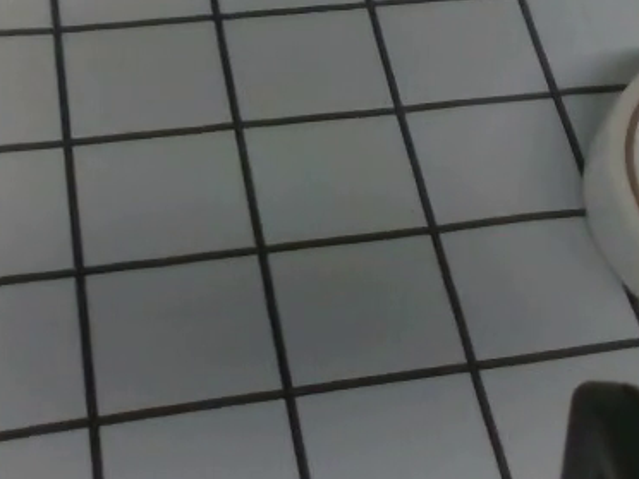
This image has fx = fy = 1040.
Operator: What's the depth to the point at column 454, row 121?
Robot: About 32.5 cm.
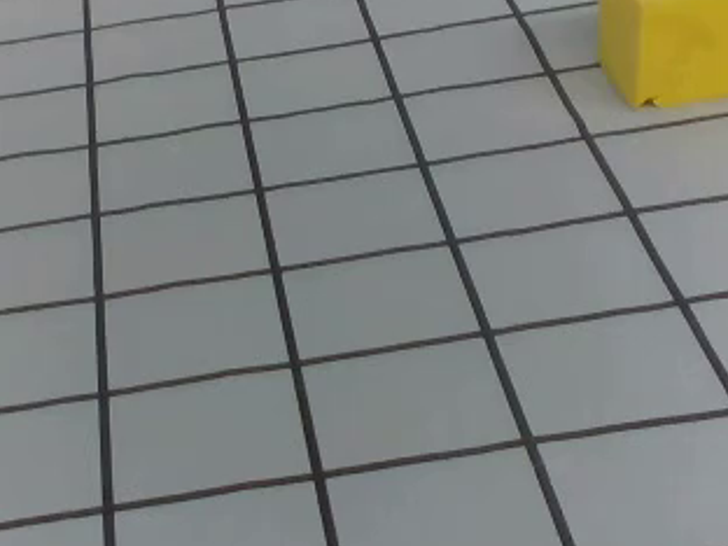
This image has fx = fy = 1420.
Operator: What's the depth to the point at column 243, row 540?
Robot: About 31.7 cm.
